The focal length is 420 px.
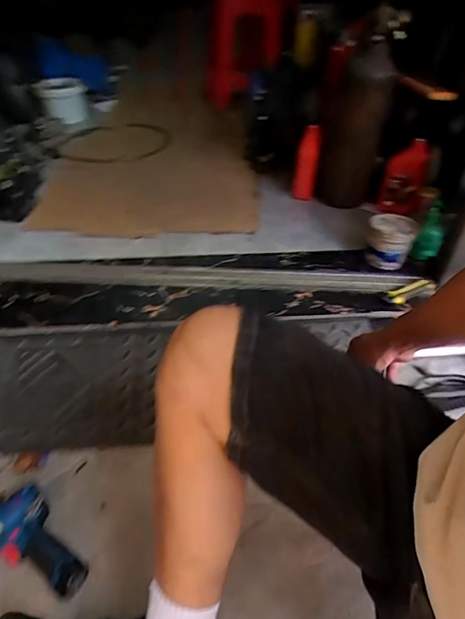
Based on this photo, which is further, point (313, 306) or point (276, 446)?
point (313, 306)

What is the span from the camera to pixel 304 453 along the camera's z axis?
1.332ft

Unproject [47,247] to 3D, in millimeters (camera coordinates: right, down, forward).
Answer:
(-516, -173, 1160)

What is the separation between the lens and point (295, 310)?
3.281 ft

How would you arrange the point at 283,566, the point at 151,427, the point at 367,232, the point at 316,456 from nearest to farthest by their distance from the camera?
the point at 316,456 → the point at 283,566 → the point at 151,427 → the point at 367,232

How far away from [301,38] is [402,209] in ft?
2.639

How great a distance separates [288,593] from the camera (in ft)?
2.087

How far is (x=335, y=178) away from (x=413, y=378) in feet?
2.630

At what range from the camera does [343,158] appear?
1.377 m

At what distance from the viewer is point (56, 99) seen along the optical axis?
175.2 cm

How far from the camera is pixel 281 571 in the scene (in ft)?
2.152

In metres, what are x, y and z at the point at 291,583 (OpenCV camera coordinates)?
(0.092, 0.425, 0.647)

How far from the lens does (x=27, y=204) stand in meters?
1.279

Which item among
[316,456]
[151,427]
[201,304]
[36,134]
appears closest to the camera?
[316,456]

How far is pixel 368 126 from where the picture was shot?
4.502 ft

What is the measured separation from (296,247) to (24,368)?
2.639 feet

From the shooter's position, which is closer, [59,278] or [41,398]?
[41,398]

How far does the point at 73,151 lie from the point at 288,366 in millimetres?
1403

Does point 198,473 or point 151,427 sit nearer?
point 198,473

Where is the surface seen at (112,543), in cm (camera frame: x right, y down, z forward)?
(-19.4, 38.0, 67.5)

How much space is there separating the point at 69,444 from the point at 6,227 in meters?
0.711

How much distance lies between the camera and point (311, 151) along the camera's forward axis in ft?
4.529

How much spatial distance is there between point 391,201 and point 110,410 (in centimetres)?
104.9
